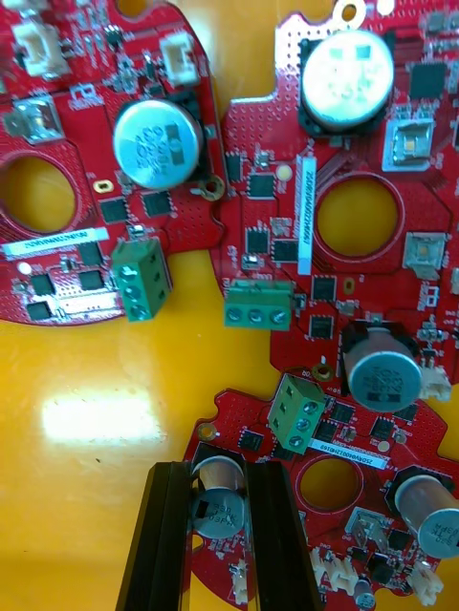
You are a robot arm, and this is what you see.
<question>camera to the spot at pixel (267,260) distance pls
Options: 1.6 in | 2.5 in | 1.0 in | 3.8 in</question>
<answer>3.8 in</answer>
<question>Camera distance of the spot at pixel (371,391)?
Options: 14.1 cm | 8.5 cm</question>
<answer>8.5 cm</answer>
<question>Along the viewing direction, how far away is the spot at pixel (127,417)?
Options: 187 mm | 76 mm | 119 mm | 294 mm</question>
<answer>119 mm</answer>
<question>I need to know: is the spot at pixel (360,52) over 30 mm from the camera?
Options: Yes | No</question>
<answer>Yes</answer>
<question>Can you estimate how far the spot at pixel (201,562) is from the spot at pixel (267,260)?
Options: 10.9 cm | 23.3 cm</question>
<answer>10.9 cm</answer>
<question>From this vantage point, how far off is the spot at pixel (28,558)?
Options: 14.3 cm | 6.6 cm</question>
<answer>14.3 cm</answer>
